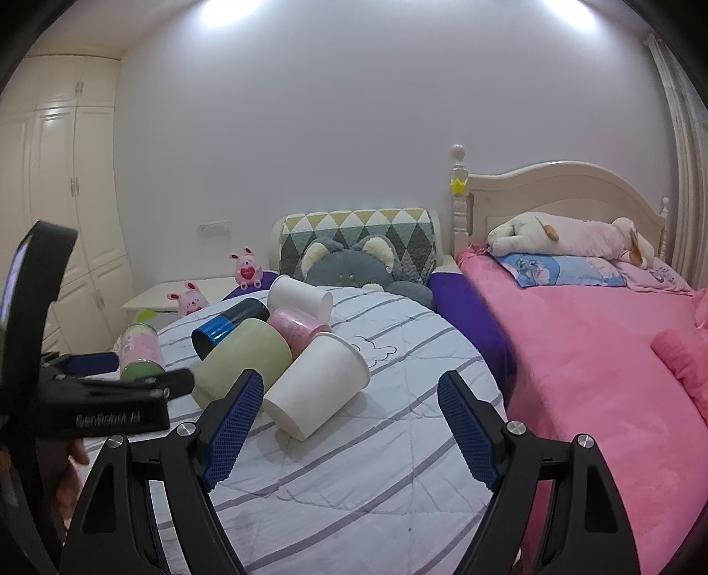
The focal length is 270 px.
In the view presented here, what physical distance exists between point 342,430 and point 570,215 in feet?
4.850

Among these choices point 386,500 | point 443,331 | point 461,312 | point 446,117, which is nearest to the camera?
point 386,500

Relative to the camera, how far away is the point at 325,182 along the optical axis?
118.2 centimetres

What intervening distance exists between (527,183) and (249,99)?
4.642ft

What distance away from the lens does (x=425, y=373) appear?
292mm

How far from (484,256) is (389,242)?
18.55 inches

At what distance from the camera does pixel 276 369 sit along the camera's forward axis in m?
0.274

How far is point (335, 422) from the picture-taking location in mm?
239

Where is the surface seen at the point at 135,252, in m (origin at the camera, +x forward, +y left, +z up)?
(1.509, 1.556, 0.370)

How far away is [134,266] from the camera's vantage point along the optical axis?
1563 millimetres

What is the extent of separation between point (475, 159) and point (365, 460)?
127.3 centimetres

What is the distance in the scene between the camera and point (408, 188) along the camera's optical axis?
3.751ft

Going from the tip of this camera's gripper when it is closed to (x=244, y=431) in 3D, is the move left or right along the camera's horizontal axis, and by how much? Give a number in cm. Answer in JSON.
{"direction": "left", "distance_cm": 4.1}

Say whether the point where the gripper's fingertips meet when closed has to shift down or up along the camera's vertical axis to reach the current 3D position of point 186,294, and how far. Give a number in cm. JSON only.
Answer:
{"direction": "up", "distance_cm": 6.0}

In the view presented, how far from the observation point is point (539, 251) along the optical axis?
889mm

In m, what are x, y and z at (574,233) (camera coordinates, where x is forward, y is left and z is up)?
(0.882, -1.007, 0.311)

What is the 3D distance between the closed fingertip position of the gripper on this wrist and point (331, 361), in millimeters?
108

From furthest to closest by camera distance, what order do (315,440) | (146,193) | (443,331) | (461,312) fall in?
1. (146,193)
2. (461,312)
3. (443,331)
4. (315,440)

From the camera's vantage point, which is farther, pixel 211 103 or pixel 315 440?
pixel 211 103

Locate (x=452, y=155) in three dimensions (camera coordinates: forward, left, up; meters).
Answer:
(1.037, -0.463, 0.668)

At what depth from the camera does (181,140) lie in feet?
3.731

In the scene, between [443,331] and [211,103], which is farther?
[211,103]

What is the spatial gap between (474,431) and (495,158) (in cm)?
133.2

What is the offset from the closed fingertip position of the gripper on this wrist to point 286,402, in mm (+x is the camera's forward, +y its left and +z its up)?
(75, 51, -43)

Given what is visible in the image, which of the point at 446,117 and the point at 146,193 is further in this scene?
the point at 146,193

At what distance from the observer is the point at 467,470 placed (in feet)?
0.560

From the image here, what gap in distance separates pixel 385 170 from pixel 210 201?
3.099ft
